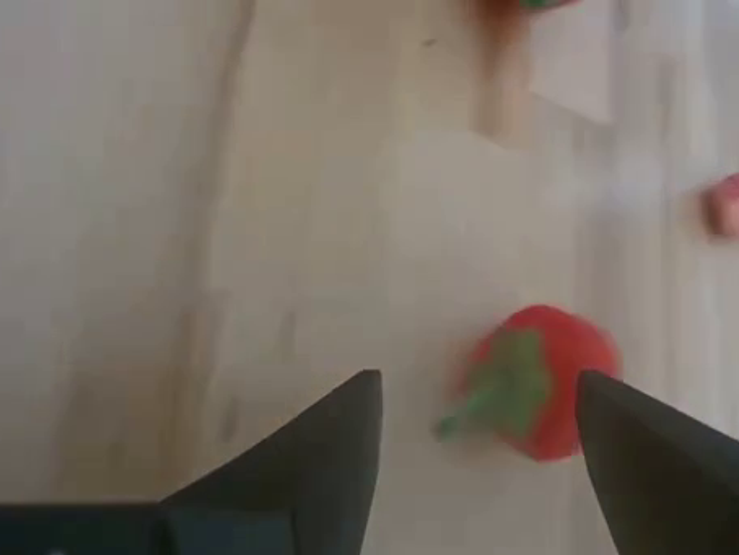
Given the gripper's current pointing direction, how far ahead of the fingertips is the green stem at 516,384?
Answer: Estimated 2.2 centimeters.
